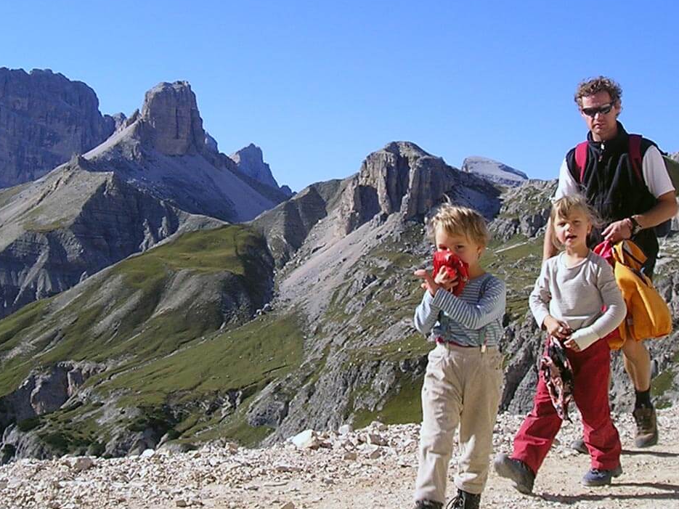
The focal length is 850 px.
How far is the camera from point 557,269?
9723mm

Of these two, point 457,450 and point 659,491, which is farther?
point 457,450

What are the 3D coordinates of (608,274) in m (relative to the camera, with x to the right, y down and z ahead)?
(2.90, 0.22, 9.38)

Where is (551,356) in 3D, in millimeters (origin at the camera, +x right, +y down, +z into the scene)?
(2330, 1133, 9495)

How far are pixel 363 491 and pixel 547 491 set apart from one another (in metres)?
2.21

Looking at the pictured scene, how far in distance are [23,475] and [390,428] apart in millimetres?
6244

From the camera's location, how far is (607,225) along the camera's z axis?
10423mm

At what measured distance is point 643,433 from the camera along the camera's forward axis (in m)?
12.1

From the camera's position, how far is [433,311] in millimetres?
8251

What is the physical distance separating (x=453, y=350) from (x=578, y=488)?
10.0ft

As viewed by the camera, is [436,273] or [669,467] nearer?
[436,273]

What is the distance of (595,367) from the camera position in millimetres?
9525

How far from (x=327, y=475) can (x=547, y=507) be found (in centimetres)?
319

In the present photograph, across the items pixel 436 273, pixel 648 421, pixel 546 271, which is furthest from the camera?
pixel 648 421

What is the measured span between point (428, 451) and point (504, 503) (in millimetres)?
1898

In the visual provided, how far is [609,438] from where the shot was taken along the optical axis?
32.6 ft

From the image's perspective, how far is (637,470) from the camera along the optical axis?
10.9 meters

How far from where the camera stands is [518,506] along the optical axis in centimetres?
947

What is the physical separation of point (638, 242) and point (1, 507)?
8.41m

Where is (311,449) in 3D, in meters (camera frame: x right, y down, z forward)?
(-0.44, 3.01, 13.05)

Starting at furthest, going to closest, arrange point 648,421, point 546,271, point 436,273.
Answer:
1. point 648,421
2. point 546,271
3. point 436,273

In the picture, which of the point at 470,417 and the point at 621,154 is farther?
the point at 621,154

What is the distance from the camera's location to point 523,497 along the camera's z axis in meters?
9.81
